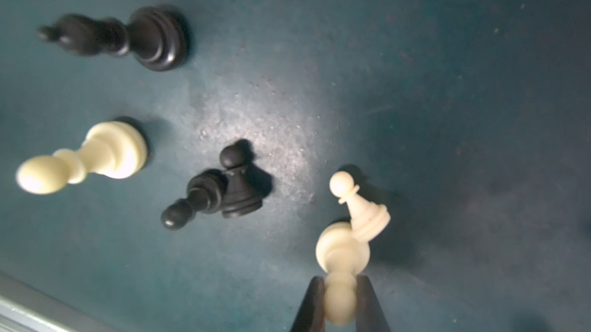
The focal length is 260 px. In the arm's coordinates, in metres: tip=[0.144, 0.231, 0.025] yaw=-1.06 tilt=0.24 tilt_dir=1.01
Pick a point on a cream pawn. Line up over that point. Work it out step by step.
Cream pawn: pixel (358, 203)
Spot straight below the gripper: (333, 294)
Offset right in the image ≈ 0.008 m
Offset up in the image ≈ 0.030 m
Image right, in the arm's axes = (cos(yaw), sin(yaw)) = (cos(-1.06), sin(-1.06)) = (0.489, -0.872)
Image up, in the arm's axes = (-sin(yaw), cos(yaw)) = (0.872, 0.489)
Move = offset right × image right + offset up × image up = 0.008 × (0.489, -0.872) + 0.030 × (0.872, 0.489) = (0.030, 0.008) m
Target = tip + move = (0.144, 0.231) + (0.030, 0.008) = (0.174, 0.239) m
Distance to move = √(0.030² + 0.008²) = 0.031 m
Lined up to begin with (within 0.02 m)? 0.031 ≥ 0.02, so no
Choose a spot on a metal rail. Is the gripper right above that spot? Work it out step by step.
Metal rail: pixel (38, 319)
Spot straight below the gripper: (333, 294)
Offset right in the image ≈ -0.162 m
Offset up in the image ≈ -0.048 m
Image right, in the arm's axes = (cos(yaw), sin(yaw)) = (cos(-1.06), sin(-1.06)) = (0.489, -0.872)
Image up, in the arm's axes = (-sin(yaw), cos(yaw)) = (0.872, 0.489)
Move = offset right × image right + offset up × image up = -0.162 × (0.489, -0.872) + (-0.048) × (0.872, 0.489) = (-0.121, 0.118) m
Target = tip + move = (0.144, 0.231) + (-0.121, 0.118) = (0.023, 0.349) m
Distance to move = √((-0.121)² + 0.118²) = 0.169 m
Lined up (within 0.02 m)? 0.169 ≥ 0.02, so no
